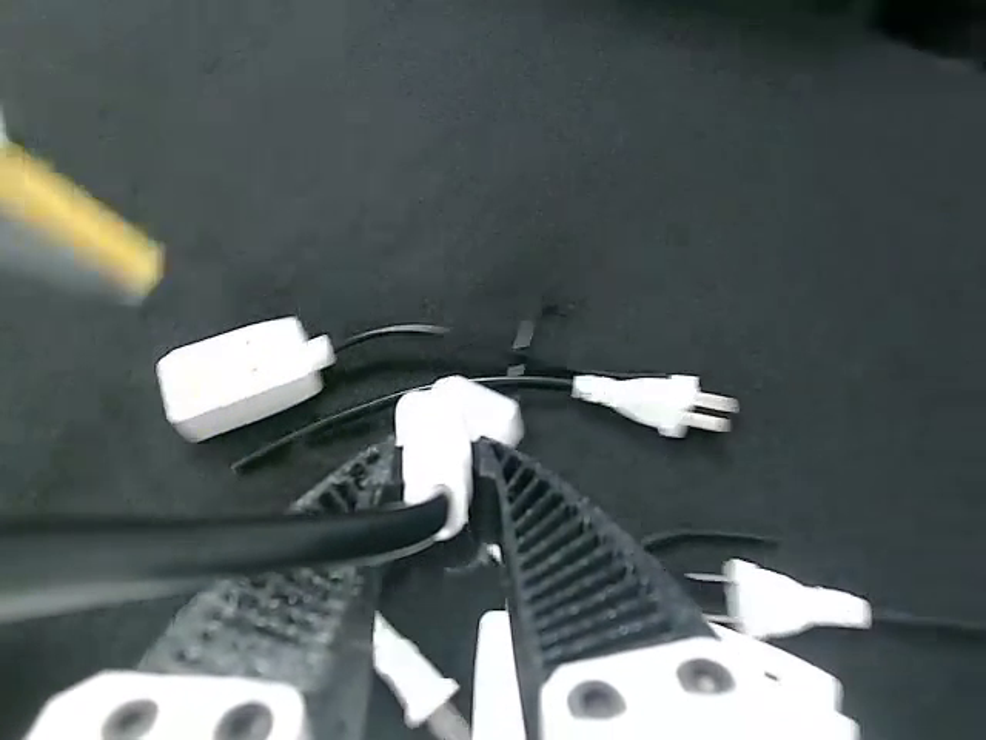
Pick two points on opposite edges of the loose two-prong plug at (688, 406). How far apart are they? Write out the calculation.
True size ≈ 5.2 cm
Edge pixels: (601, 406), (737, 406)
Size in the image = 737 − 601 = 136 px
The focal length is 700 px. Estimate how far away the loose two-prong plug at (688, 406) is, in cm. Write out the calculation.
Distance from the camera = focal length × true size / size in the image = 700 × 5.2 / 136 = 26.8 cm
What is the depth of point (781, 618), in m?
0.22
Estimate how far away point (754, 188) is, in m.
0.32
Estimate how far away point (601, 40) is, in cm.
36.8
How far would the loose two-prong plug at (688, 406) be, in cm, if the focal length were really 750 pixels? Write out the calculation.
Distance from the camera = focal length × true size / size in the image = 750 × 5.2 / 136 = 28.7 cm
